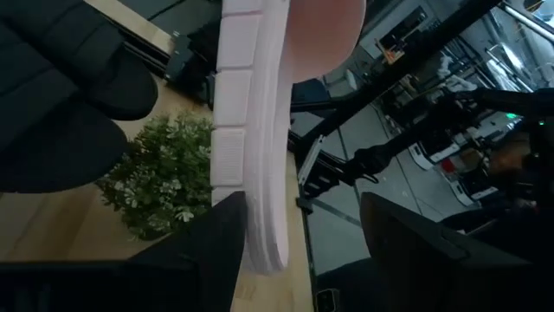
[INFO] estimated 3D distance, point 503,65 to point 82,177: 547.4 cm
[INFO] distance point 198,31 to point 402,124: 435.5 cm
[INFO] distance camera to point 28,188: 21.7 cm
[INFO] depth at point 503,65: 416.6 cm
[INFO] camera proximity point 205,203 vs point 147,253: point 147,253
[INFO] point 198,31 z distance from camera: 57.2 cm
[INFO] camera depth of point 402,124: 437.9 cm
[INFO] depth of point 82,177: 24.6 cm
